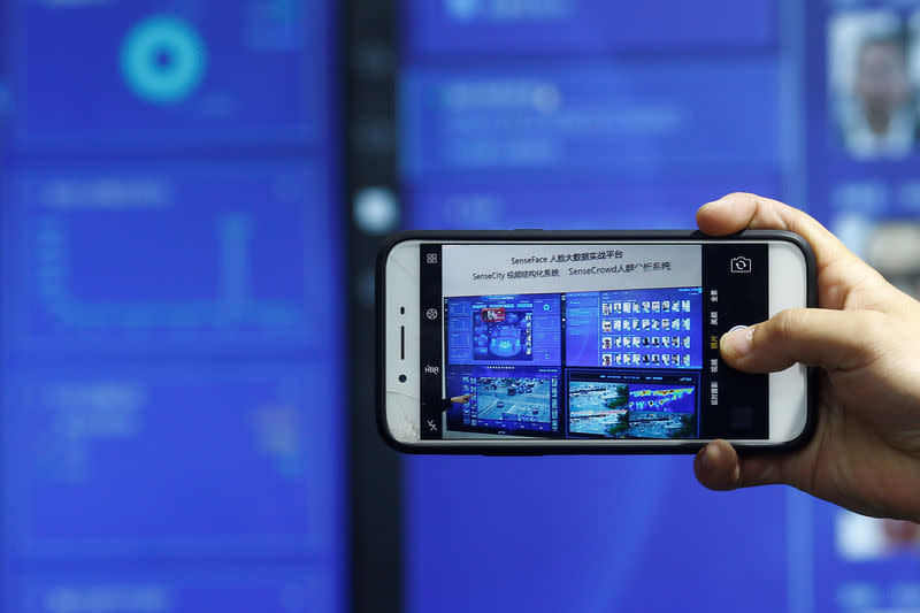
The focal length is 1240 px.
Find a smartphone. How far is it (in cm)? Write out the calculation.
Pixel: (583, 341)
Edges: (380, 344), (814, 303)
Span in pixels = sqrt((814 - 380)**2 + (344 - 303)**2) = 436 px
Real span ~ 15.3 cm
Depth = focal length * real span / span in pixels = 1240 * 15.3 / 436 = 43.5 cm
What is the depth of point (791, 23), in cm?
61.4
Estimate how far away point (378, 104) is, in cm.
62.6
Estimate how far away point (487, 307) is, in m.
0.436
